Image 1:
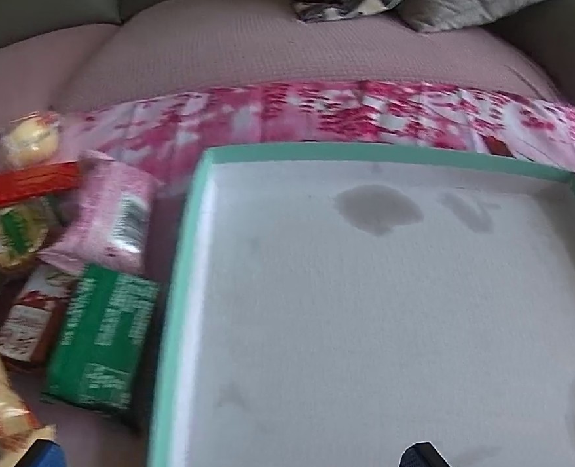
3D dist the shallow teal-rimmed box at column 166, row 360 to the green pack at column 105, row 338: 1.4 in
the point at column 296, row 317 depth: 8.1 in
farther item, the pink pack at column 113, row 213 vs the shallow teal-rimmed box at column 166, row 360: The pink pack
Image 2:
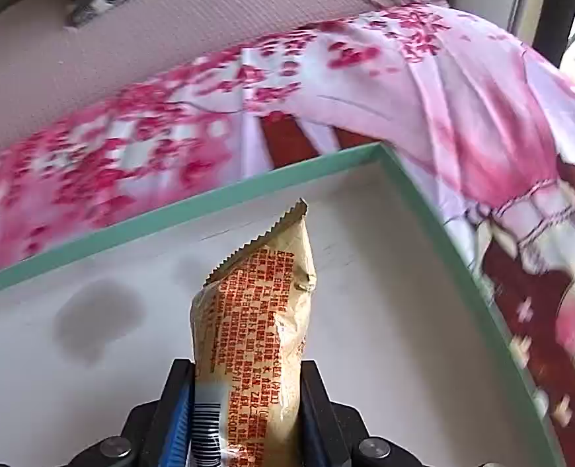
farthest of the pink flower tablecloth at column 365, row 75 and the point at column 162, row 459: The pink flower tablecloth at column 365, row 75
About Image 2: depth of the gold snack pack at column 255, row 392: 3.6 in
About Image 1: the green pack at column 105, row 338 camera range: 6.6 in
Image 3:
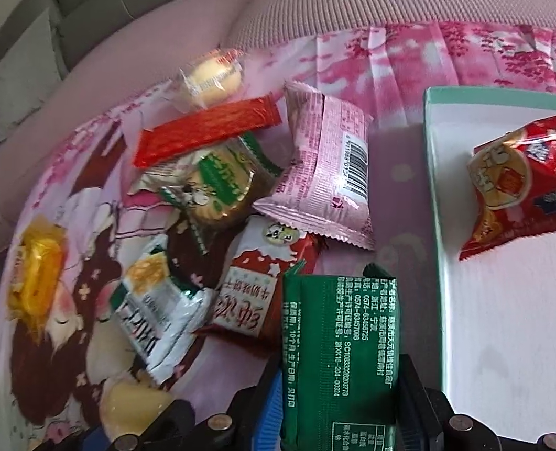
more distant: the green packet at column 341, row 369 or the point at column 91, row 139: The point at column 91, row 139
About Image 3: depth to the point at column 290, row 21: 14.3 in
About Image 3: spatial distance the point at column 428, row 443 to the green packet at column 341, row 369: 1.6 in
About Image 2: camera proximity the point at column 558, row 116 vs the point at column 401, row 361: The point at column 401, row 361
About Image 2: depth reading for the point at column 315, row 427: 3.3 in
